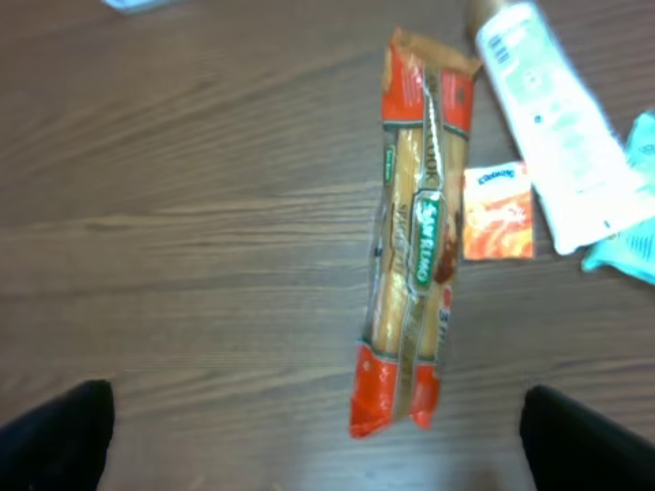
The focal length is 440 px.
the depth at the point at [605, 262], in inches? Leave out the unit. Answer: 14.2
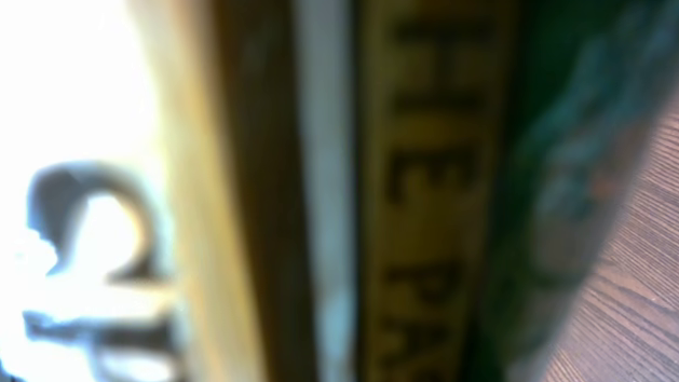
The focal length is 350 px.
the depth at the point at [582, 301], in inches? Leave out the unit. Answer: 16.1
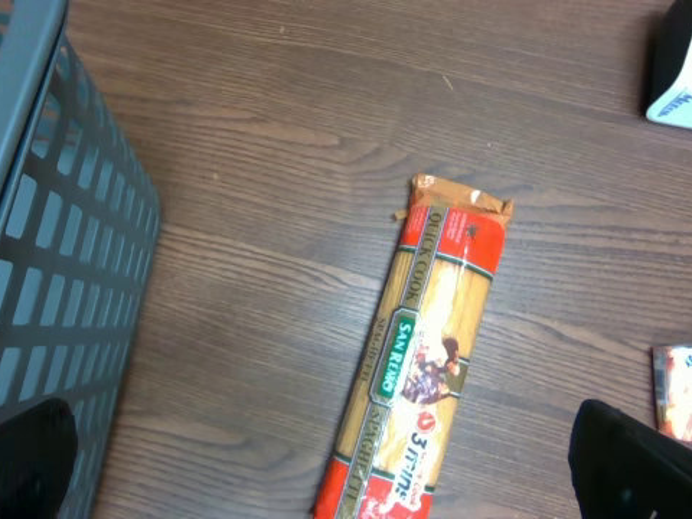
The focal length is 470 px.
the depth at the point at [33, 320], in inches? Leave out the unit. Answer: 8.4
